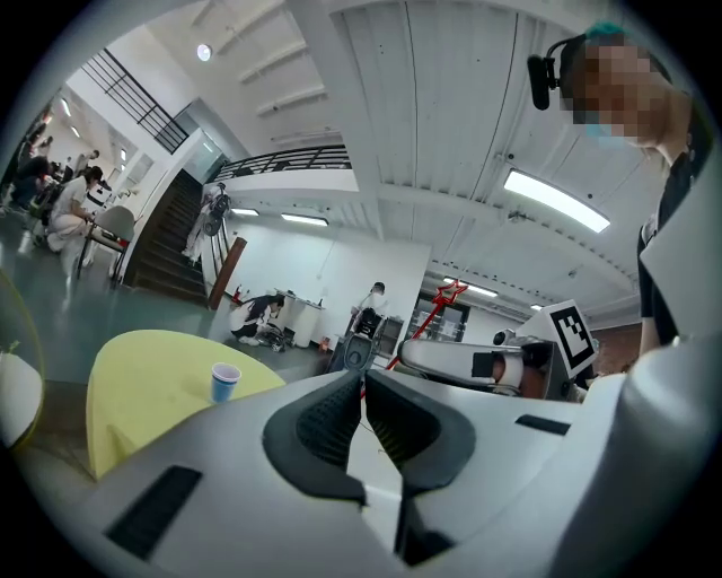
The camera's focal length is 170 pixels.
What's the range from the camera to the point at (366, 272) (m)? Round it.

3.02 metres.

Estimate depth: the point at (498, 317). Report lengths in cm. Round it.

428 centimetres.

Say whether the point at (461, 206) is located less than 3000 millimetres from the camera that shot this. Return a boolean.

True

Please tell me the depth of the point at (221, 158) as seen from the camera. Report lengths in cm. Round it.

425 centimetres.

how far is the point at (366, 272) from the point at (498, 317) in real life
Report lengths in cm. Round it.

443 centimetres.

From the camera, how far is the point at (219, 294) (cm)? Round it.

221 centimetres.

